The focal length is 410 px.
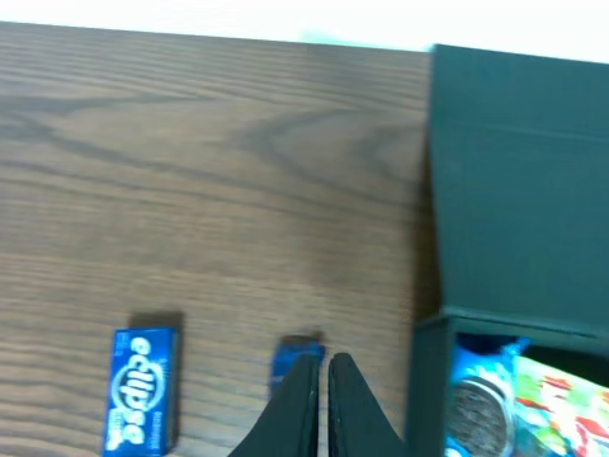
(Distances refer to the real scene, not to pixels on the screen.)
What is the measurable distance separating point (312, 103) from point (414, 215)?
0.409 ft

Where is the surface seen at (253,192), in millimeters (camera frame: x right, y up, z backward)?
(-39, 28, -319)

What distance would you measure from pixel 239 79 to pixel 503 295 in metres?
0.27

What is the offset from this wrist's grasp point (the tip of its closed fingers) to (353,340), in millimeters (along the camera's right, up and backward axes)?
(31, -43, -187)

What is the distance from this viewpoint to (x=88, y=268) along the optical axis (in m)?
0.31

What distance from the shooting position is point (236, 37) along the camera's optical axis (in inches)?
14.39

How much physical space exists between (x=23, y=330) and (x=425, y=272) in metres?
0.29

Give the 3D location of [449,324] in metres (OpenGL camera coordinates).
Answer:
(0.075, -0.049, -0.209)

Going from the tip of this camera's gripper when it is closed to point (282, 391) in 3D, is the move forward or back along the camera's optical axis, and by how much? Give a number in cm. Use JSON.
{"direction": "back", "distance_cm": 2.2}

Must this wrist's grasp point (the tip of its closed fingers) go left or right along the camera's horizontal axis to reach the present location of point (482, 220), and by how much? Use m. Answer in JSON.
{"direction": "right", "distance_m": 0.107}

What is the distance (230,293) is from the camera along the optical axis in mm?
296

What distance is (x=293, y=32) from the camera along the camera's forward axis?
1.184ft

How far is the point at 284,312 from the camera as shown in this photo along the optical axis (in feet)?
0.95

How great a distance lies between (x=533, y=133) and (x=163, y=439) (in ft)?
1.12

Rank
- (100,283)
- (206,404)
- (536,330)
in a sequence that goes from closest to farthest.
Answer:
(536,330)
(206,404)
(100,283)

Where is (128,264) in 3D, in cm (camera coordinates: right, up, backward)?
(-12.8, -2.7, -30.6)

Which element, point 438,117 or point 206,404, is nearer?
point 206,404

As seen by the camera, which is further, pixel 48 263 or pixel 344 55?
pixel 344 55

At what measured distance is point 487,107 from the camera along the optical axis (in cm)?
32.9

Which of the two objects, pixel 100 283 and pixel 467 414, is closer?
pixel 467 414

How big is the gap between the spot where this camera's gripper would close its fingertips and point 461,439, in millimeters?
167

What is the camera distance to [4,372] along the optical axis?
287mm

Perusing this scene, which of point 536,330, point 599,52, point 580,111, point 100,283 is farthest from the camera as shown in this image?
point 599,52

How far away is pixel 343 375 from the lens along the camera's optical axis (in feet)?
0.26

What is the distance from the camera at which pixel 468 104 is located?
330 mm

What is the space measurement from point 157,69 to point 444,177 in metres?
0.26

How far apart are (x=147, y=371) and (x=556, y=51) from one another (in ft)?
1.36
